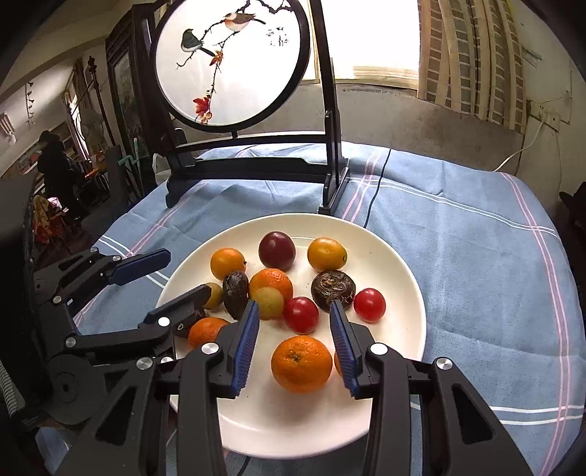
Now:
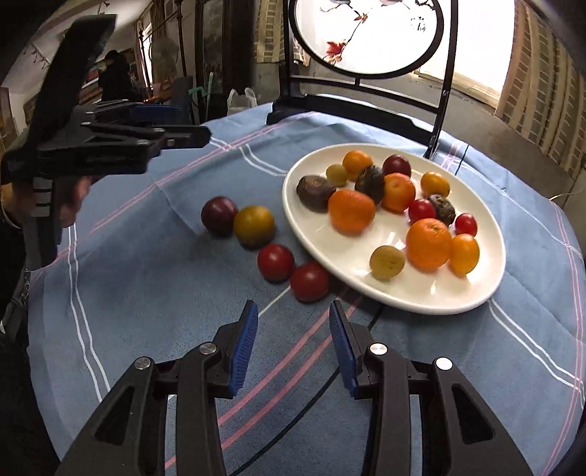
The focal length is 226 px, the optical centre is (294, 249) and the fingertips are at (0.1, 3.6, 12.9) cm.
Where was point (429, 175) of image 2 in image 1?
[316, 246]
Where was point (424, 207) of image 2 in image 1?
[299, 310]
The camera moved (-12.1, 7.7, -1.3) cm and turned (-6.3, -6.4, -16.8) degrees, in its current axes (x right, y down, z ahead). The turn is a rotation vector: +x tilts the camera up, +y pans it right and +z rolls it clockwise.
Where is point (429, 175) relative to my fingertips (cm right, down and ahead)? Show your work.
Same point in image 1: (316, 246)
Lens distortion: too large to triangulate
Depth ≈ 24.0 cm
Right of the camera ≈ 17.2 cm
Down from the camera ≈ -9.4 cm
Offset = (right, down, depth) - fingertips = (17.2, -9.4, 24.0) - (0.1, 3.6, 12.9) = (17.1, -13.0, 11.1) cm
Would closing now pinch that exact spot? no
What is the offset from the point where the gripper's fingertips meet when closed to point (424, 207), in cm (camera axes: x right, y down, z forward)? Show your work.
Same point in image 1: (299, 310)
Lens distortion: too large to triangulate
Depth ≈ 20.1 cm
Right of the camera ≈ 13.3 cm
Down from the camera ≈ -4.3 cm
Offset = (right, down, depth) - fingertips = (13.3, -4.3, 20.1) - (0.1, 3.6, 12.9) = (13.2, -7.9, 7.2) cm
Would closing now pinch that exact spot? no
